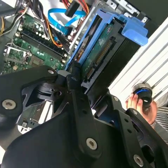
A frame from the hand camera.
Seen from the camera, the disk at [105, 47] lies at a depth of 4.5 inches.
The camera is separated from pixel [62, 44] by 13.4 inches.
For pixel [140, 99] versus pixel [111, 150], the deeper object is pixel [140, 99].
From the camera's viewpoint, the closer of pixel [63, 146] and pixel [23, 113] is pixel [63, 146].
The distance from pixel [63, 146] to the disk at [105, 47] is 3.3 inches.
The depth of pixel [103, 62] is 4.7 inches.
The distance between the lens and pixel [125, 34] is 4.0 inches.
